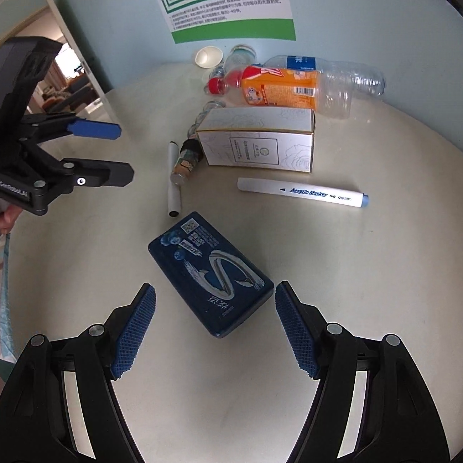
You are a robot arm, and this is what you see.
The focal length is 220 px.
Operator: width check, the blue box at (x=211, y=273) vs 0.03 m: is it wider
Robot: Yep
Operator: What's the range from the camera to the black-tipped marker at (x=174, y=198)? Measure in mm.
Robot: About 207 mm
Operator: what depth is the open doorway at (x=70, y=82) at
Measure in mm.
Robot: About 2791 mm
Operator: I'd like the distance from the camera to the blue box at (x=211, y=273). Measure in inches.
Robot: About 5.6 in
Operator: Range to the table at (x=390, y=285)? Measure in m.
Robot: About 0.122 m
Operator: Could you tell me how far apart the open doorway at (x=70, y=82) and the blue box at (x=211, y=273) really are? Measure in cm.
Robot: About 490.1 cm
